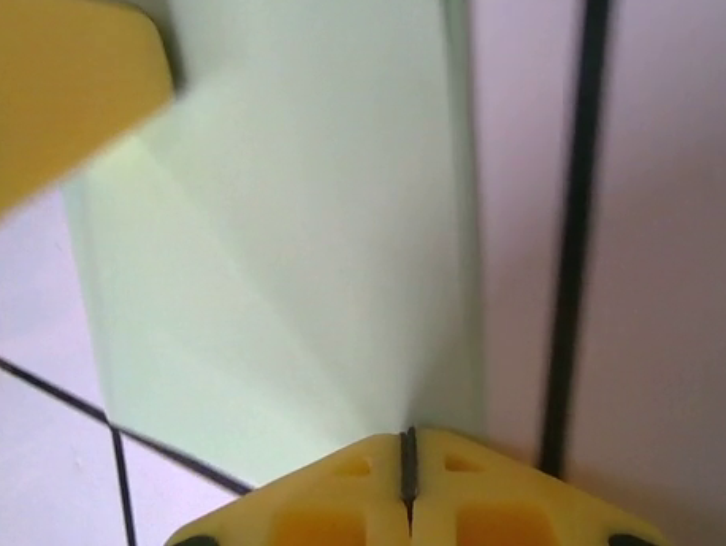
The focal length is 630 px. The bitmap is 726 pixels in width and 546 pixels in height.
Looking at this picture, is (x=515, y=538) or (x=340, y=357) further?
(x=340, y=357)

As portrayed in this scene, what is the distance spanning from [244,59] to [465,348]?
0.176 feet

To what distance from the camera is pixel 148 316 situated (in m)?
0.13

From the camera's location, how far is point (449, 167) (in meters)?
0.08

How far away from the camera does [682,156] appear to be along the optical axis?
63 mm

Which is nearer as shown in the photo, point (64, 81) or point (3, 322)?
point (64, 81)

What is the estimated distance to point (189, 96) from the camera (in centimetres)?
10.3

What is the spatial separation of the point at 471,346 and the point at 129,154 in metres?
0.07

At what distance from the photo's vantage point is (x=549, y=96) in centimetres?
6.9

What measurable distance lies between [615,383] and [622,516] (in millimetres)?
15

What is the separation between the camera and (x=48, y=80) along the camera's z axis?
0.277 ft

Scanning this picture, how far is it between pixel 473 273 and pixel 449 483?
2.6cm

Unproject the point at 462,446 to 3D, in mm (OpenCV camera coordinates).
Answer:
(13, 23, 85)

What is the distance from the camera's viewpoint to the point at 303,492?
7.4 centimetres

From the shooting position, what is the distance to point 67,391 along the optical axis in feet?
0.52

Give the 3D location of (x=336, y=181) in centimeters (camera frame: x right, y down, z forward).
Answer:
(-0.4, -1.3, 9.0)

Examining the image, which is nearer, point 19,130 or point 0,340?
point 19,130
